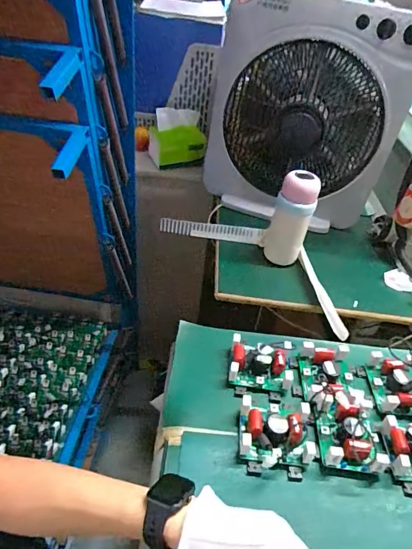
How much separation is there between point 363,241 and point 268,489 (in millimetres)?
619

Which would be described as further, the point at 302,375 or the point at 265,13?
the point at 265,13

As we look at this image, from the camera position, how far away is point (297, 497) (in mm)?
448

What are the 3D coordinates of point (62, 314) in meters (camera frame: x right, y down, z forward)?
(-0.439, 0.122, 1.210)

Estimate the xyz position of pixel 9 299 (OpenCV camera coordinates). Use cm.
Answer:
(-60.9, 7.9, 122.2)

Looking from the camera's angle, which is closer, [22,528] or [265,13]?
[22,528]

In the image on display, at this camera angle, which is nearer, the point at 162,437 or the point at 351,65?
the point at 162,437

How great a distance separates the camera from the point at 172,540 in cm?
36.9

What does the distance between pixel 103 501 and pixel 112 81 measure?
0.668 metres

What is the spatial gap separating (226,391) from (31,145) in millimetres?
570

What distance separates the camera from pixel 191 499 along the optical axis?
39.6 cm

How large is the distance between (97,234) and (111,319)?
383mm

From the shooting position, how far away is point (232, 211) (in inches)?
37.28

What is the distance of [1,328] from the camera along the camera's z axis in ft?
3.557

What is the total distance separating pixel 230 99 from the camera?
2.801ft

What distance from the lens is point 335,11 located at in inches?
27.20

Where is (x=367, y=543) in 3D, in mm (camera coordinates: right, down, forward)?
(171, 285, 417)

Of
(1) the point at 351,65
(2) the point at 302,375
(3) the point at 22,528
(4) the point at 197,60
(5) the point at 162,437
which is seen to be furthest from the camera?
(4) the point at 197,60

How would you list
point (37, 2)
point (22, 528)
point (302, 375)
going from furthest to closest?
point (37, 2) → point (302, 375) → point (22, 528)

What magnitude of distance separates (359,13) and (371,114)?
0.173m

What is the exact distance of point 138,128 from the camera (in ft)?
3.773

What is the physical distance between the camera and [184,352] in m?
0.593

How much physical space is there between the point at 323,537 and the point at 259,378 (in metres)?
0.195
